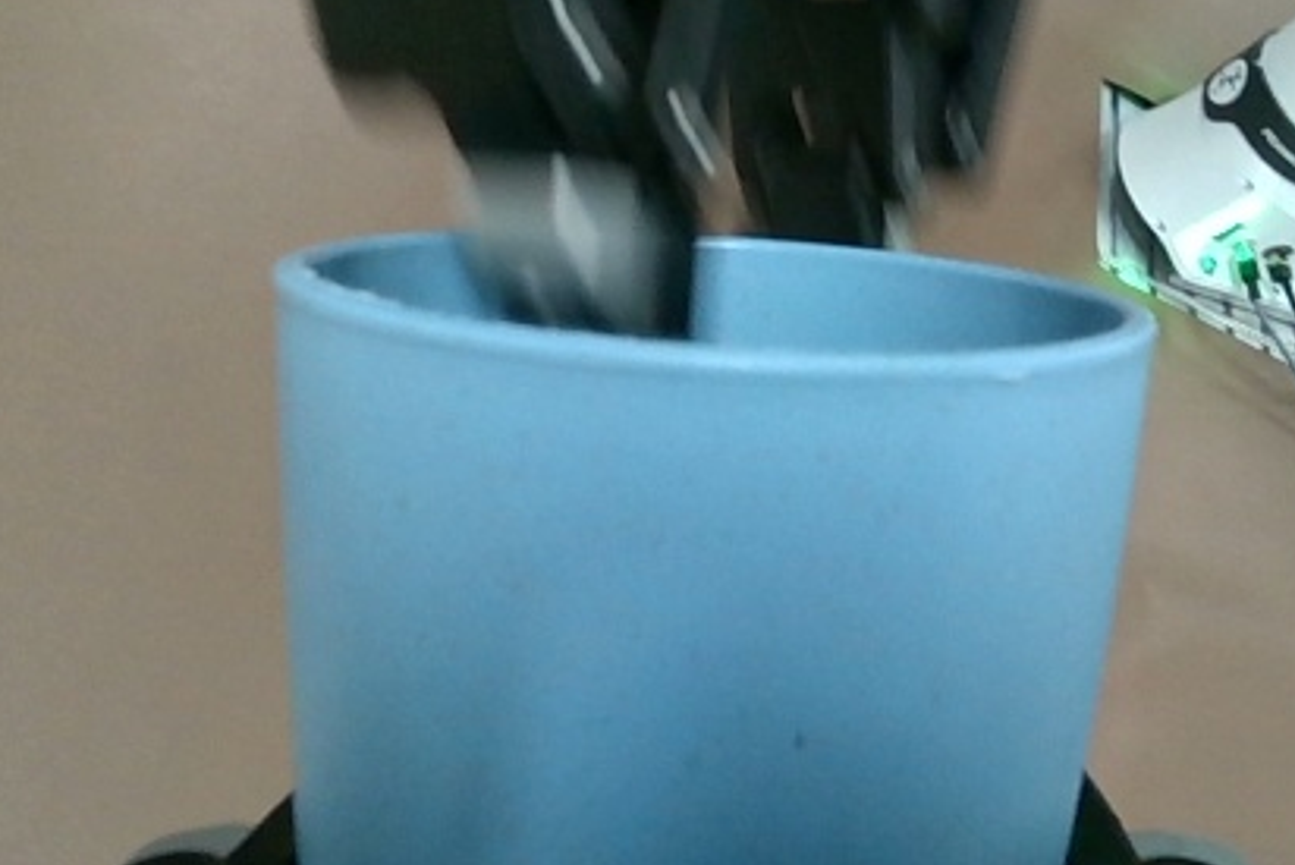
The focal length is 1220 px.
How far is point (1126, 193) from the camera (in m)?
1.02
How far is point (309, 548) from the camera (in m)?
0.12
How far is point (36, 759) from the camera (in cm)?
46.9
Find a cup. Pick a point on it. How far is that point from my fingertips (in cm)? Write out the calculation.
Where the fingertips would meet: at (716, 735), depth ~ 16.4 cm
Cup: at (708, 655), depth ~ 10.2 cm
Forward = object depth - fingertip depth = 10.2 - 16.4 = -6.2 cm
Right of the fingertips ~ 0.3 cm
Down from the fingertips ~ -3.0 cm
Total distance = sqrt(forward**2 + right**2 + down**2) = sqrt((-6.2)**2 + 0.3**2 + (-3.0)**2) = 6.9 cm
